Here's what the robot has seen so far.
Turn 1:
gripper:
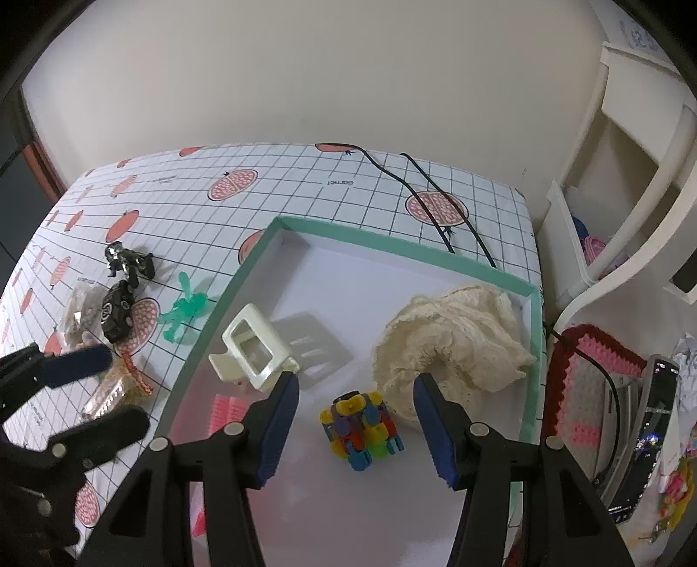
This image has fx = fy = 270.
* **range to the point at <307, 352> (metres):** 0.19
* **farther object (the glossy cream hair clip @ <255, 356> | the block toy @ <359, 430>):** glossy cream hair clip
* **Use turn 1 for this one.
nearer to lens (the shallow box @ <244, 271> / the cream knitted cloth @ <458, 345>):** cream knitted cloth
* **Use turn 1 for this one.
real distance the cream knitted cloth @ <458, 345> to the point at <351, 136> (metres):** 0.40
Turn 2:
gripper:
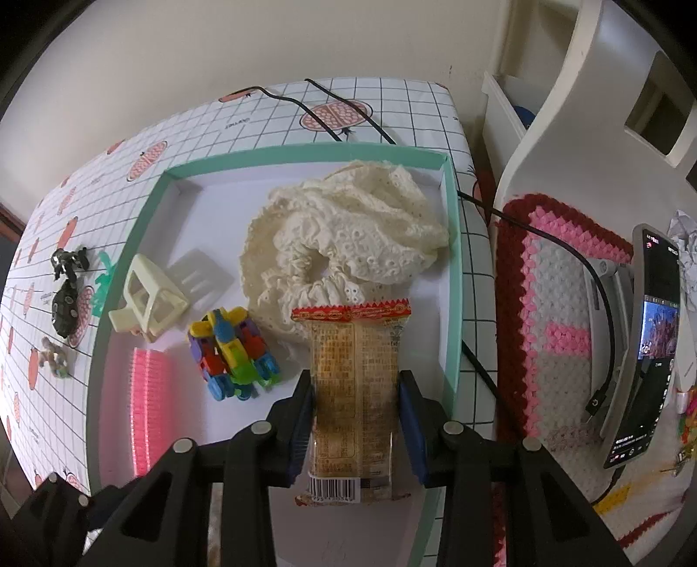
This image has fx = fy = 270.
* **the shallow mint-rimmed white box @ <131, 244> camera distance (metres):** 0.15
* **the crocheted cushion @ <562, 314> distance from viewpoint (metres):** 0.15
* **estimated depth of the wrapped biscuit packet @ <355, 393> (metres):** 0.11
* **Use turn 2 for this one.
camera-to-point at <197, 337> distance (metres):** 0.11
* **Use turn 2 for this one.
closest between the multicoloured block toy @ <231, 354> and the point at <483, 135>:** multicoloured block toy @ <231, 354>
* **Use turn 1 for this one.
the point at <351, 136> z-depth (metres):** 0.39
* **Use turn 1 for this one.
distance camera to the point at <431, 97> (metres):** 0.29
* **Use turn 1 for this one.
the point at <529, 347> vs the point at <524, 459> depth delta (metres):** 0.10
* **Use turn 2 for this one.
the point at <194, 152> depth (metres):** 0.22
